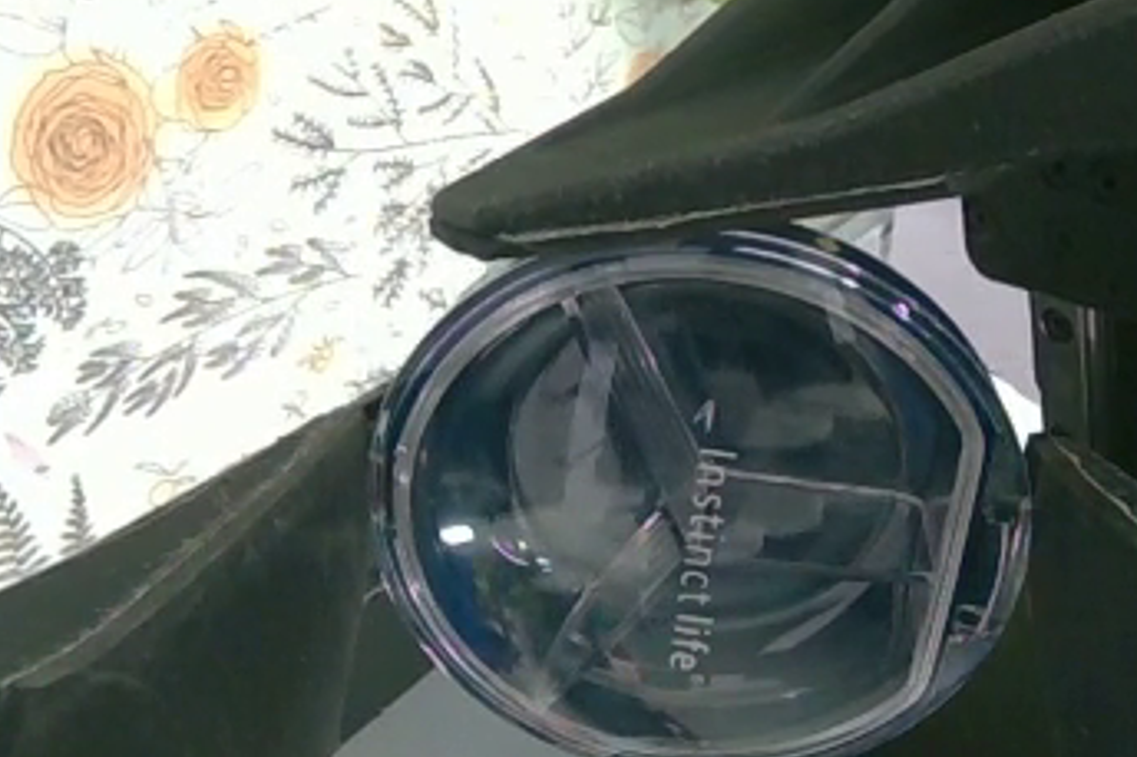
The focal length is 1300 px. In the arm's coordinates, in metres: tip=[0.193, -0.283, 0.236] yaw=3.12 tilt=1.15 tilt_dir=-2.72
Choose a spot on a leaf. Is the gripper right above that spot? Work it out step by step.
Leaf: at (4, 18)
Going straight down, the gripper lands at: (699, 459)
Offset right in the picture ≈ 0.072 m, after correcting for the viewing angle (in raw pixels, the point is left of the landing spot)
Offset up in the picture ≈ 0.010 m
Picture right, in the arm's axes = (cos(yaw), sin(yaw)) = (cos(3.12), sin(3.12)) = (-1.000, 0.022)
Picture up, in the arm's axes = (-sin(yaw), cos(yaw)) = (-0.022, -1.000)
Move = offset right × picture right + offset up × picture up = 0.072 × (-1.000, 0.022) + 0.010 × (-0.022, -1.000) = (-0.072, -0.008) m
Goal = tip + move = (0.193, -0.283) + (-0.072, -0.008) = (0.121, -0.291) m
Length of the move = √((-0.072)² + (-0.008)²) = 0.072 m
Lined up (within 0.02 m)? 0.072 ≥ 0.02, so no
